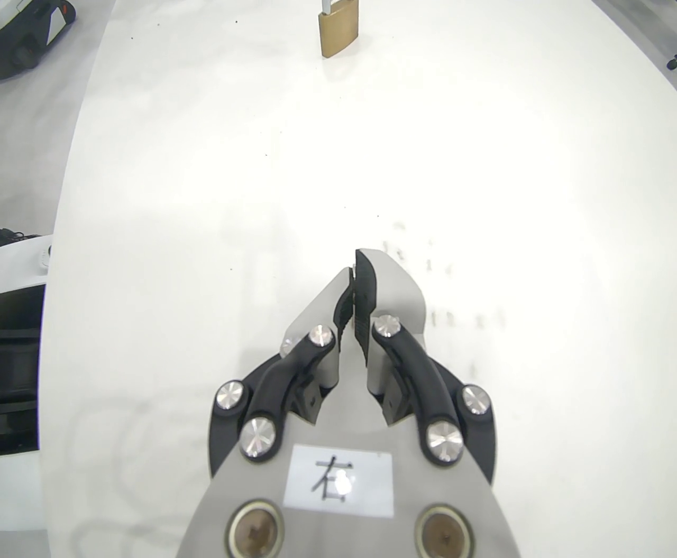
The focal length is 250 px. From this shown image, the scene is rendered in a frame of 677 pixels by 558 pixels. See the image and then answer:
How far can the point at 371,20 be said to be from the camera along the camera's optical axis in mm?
236

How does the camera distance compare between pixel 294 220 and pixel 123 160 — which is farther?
pixel 123 160

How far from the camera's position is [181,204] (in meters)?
0.174

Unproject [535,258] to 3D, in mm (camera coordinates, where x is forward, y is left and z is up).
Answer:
(152, -120, 7)

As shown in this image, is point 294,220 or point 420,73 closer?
point 294,220

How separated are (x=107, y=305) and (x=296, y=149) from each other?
161 millimetres

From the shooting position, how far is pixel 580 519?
0.108 meters

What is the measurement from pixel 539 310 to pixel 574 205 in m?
0.083

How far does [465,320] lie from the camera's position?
14.0cm

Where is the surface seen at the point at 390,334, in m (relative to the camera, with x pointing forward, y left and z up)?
(0.081, -0.017, -0.020)

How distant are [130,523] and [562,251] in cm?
28.5

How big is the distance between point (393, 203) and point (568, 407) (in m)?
0.147

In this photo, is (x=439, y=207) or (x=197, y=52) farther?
(x=197, y=52)

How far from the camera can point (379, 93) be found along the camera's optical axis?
20.2 centimetres

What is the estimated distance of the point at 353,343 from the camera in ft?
0.453

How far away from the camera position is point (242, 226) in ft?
0.544

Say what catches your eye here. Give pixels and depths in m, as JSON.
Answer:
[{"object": "brass padlock", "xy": [338, 32], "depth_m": 0.208}]

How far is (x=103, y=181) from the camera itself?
18.3cm
